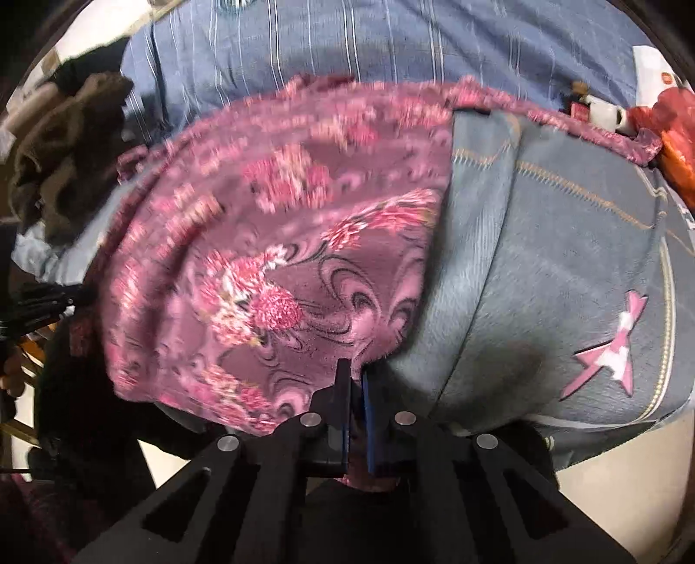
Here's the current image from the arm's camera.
the surface at x=517, y=262–the surface at x=531, y=412 distance:
0.09 m
the surface at x=348, y=403 depth from viewpoint:
0.09 m
measured depth of the surface at x=419, y=204:
0.13 m
